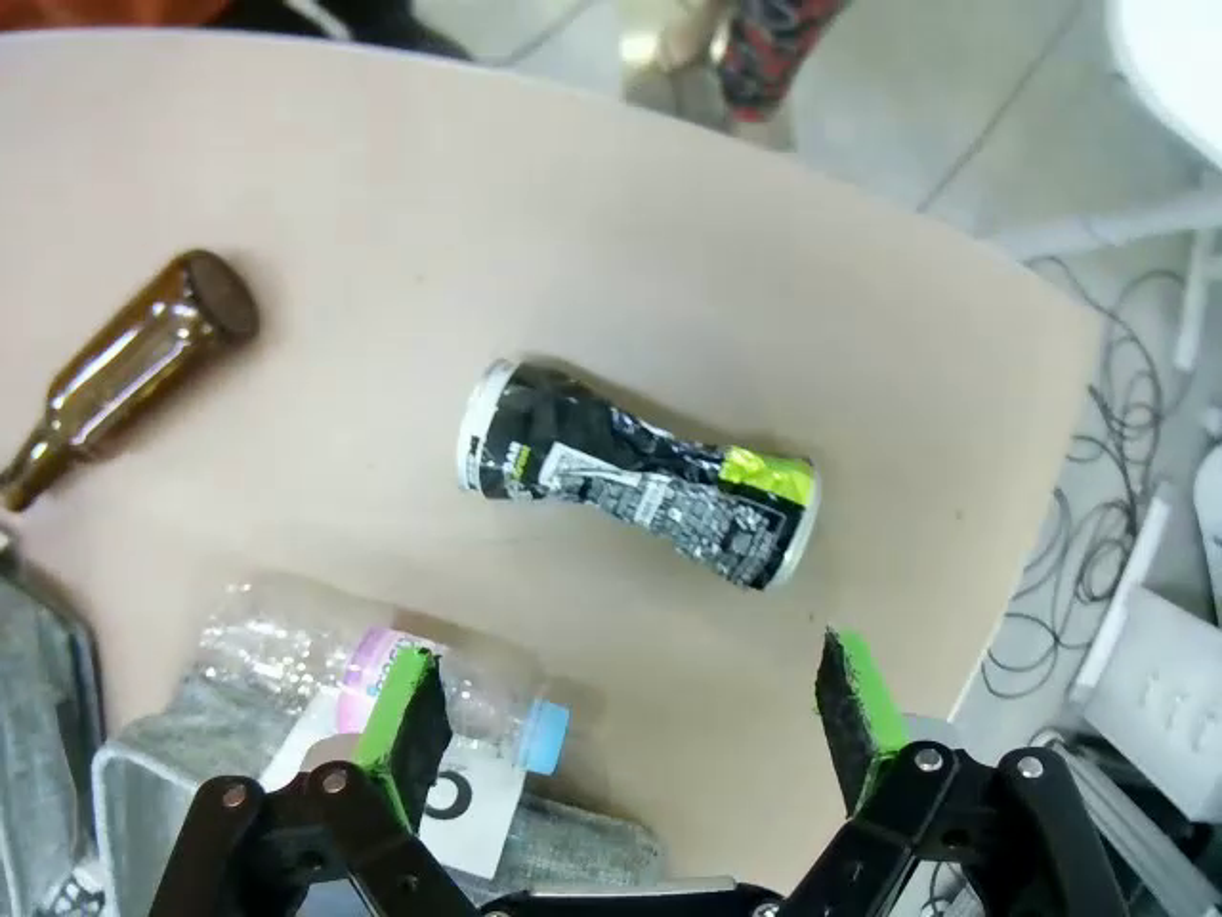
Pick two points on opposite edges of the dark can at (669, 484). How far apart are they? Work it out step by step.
Physical size ≈ 13.1 cm
Endpoints: (466, 414), (810, 534)
Size in the image = sqrt((810 - 466)^2 + (534 - 414)^2) = 364 px
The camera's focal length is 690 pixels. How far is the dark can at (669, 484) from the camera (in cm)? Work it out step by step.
Distance = focal length * physical size / size in the image = 690 * 13.1 / 364 = 24.8 cm
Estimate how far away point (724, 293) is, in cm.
28.1
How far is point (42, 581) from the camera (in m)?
0.322
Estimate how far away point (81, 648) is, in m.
0.316
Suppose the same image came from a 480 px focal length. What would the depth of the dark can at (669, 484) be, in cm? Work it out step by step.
Distance = focal length * physical size / size in the image = 480 * 13.1 / 364 = 17.3 cm
